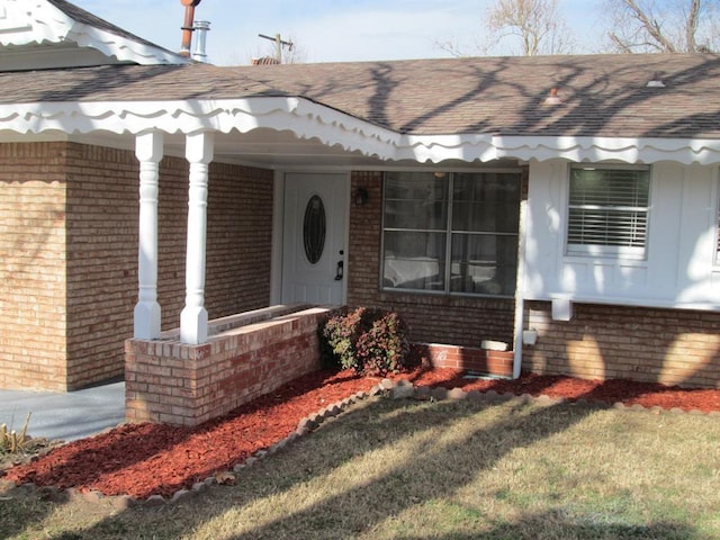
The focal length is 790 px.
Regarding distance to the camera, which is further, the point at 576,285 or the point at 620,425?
the point at 576,285

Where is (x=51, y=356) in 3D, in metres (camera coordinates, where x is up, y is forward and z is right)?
(-0.89, 8.15, -3.19)

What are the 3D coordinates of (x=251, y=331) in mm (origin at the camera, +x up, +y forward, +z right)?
(-600, 7719, -1063)

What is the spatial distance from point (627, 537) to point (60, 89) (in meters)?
6.24

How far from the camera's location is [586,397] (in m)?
8.50

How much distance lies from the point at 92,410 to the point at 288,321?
222 cm

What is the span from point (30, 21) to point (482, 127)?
5.27 m

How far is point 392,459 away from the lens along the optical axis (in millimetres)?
6242

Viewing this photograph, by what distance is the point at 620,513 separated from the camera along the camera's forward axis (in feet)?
17.2

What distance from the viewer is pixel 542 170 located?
9289mm

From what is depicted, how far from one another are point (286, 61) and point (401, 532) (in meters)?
36.2

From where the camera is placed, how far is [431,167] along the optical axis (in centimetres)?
1144

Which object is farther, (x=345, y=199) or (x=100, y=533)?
(x=345, y=199)

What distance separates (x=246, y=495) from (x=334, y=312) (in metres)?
4.44

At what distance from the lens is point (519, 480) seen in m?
5.83

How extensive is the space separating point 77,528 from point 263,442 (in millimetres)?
1925

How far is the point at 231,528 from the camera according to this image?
4871 mm

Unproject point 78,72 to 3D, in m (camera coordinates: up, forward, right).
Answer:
(2.17, 8.67, -3.10)

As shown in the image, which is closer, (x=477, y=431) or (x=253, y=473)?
(x=253, y=473)

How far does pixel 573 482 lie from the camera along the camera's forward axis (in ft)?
19.2

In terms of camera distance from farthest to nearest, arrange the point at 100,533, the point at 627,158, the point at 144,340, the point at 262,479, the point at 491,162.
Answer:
the point at 491,162 > the point at 627,158 > the point at 144,340 > the point at 262,479 > the point at 100,533

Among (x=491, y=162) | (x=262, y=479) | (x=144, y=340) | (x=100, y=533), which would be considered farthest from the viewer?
(x=491, y=162)

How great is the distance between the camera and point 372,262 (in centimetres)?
1195
